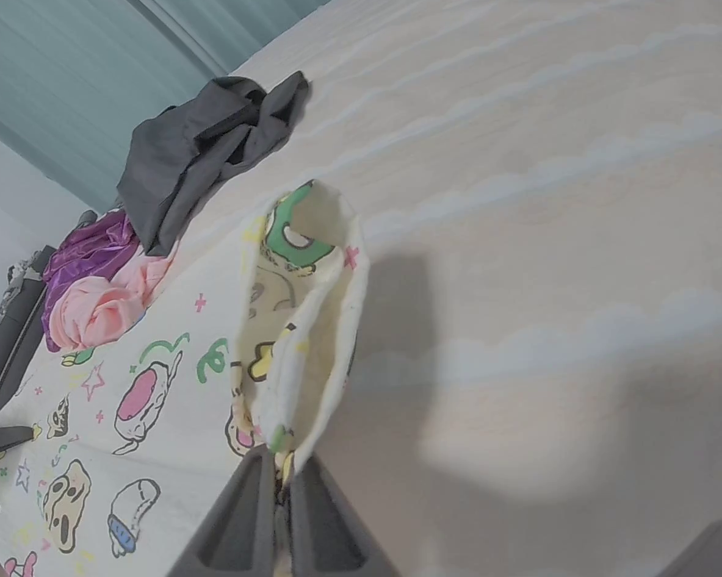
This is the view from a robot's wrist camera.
From where the camera stands, is the surface at (496, 75) or the surface at (372, 99) closer?

The surface at (496, 75)

From where the camera stands, is the surface at (406, 563) or the surface at (9, 263) closer?

The surface at (406, 563)

From where the camera stands, is the surface at (104, 46) or the surface at (537, 163) closer?

The surface at (537, 163)

Tell me how far it is between the surface at (9, 263) and the surface at (104, 46). (in inches)

68.7 inches

Camera-to-surface at (436, 35) range (inches)?

10.3 inches

